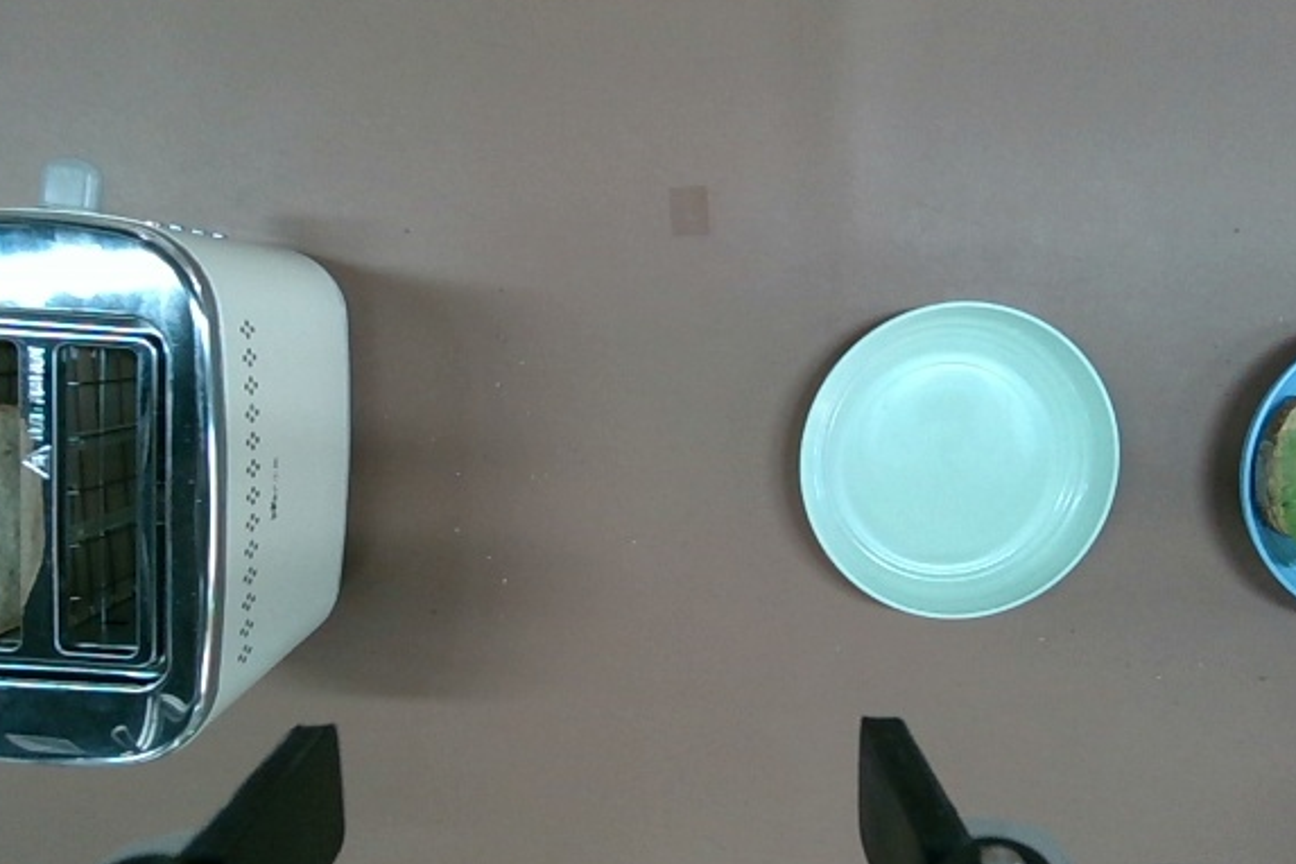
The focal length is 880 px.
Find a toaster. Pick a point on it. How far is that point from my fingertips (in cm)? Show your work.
Where the fingertips would meet: at (605, 741), depth ≈ 16.4 cm
Toaster: at (168, 356), depth ≈ 37.3 cm
Forward = object depth - fingertip depth = 37.3 - 16.4 = 20.9 cm
Right of the fingertips ≈ -20.1 cm
Down from the fingertips ≈ -8.5 cm
Straight-line distance = sqrt(forward^2 + right^2 + down^2) = sqrt(20.9^2 + (-20.1)^2 + (-8.5)^2) = 30.2 cm
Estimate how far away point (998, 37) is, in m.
0.536
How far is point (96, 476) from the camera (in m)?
0.395
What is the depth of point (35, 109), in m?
0.539
